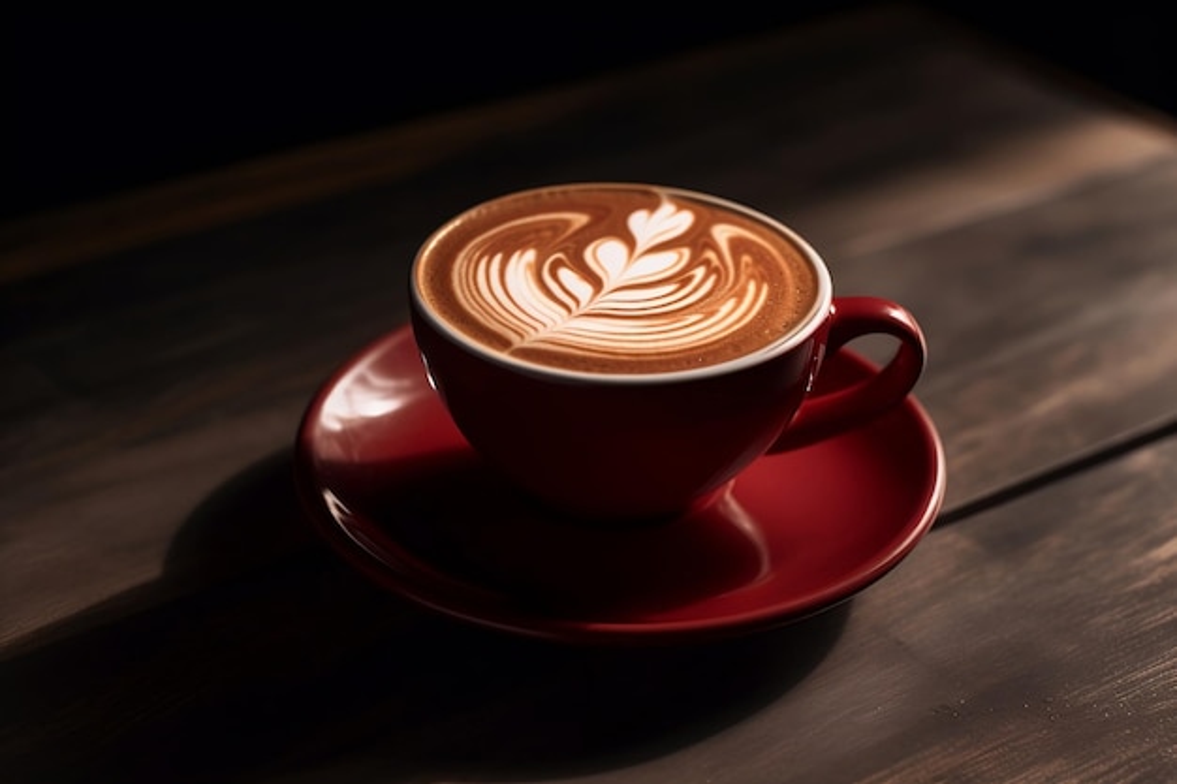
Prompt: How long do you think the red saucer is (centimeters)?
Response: 14.8 cm

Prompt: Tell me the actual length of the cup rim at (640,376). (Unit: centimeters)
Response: 9.7 cm

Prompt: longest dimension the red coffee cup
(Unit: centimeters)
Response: 11.9 cm

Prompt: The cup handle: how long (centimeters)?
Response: 4.8 cm

